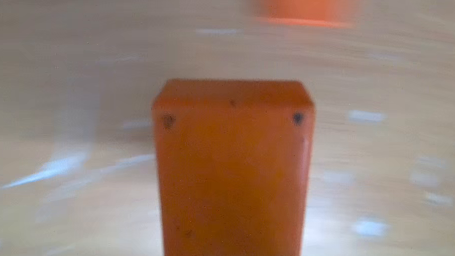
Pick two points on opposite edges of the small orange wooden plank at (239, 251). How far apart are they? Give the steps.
Real size ≈ 2.7 cm
Edges: (164, 251), (300, 251)
Apparent size = 300 - 164 = 136 px
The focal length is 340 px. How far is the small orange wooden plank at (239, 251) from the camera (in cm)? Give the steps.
Distance from the camera = focal length * real size / apparent size = 340 * 2.7 / 136 = 6.8 cm
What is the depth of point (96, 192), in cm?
14.5
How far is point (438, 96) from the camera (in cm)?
15.2
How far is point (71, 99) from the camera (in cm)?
13.4
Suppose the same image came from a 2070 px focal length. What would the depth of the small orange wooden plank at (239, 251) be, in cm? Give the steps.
Distance from the camera = focal length * real size / apparent size = 2070 * 2.7 / 136 = 41.1 cm
